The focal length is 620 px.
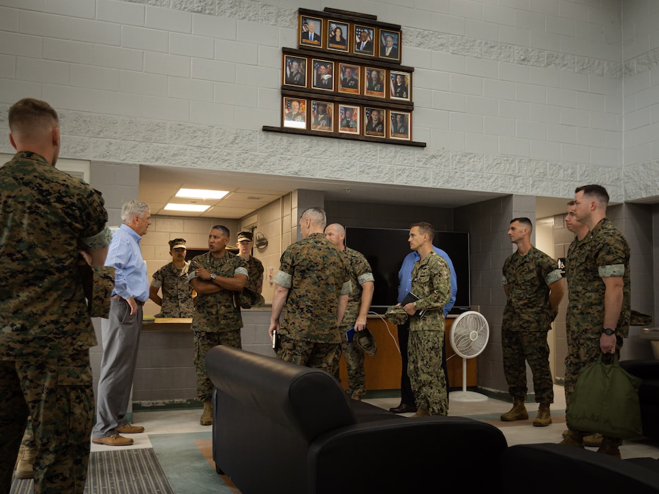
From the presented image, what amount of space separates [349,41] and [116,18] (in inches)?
87.7

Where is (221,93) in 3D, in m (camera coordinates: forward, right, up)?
(5.88, -1.01, 1.45)

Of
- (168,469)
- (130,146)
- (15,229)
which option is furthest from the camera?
(130,146)

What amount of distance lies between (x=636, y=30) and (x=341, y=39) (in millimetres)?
3683

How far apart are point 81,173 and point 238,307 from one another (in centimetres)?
180

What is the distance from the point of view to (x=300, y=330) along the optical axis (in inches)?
177

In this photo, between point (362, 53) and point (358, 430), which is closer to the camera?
point (358, 430)

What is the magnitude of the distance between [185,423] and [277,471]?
296cm

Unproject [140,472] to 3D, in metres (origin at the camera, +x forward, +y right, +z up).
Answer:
(3.70, -1.12, -1.33)

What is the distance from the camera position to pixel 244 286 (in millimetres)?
5320

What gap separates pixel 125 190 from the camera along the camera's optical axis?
5540mm

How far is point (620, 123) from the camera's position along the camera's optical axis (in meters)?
7.45

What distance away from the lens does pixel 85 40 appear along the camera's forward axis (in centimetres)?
545

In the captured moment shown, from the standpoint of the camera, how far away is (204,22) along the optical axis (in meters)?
5.85

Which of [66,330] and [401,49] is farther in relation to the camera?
[401,49]

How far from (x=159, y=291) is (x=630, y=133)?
20.6 ft

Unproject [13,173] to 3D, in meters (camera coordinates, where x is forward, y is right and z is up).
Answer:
(2.22, -1.11, 0.26)

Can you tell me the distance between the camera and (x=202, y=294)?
527cm

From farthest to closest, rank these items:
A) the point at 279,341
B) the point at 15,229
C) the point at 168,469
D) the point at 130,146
1. the point at 130,146
2. the point at 279,341
3. the point at 168,469
4. the point at 15,229

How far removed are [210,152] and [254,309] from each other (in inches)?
67.2

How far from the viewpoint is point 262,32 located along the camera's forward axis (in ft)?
19.8

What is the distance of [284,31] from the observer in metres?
6.12

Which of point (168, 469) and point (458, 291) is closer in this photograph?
point (168, 469)
